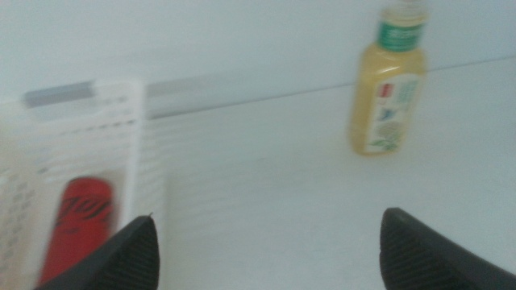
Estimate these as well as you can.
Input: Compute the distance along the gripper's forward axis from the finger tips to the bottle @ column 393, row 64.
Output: 24.8 cm forward.
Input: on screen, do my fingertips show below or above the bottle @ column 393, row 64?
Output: Below.
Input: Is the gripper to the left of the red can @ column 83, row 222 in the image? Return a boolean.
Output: false
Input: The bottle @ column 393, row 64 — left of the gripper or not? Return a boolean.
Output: false
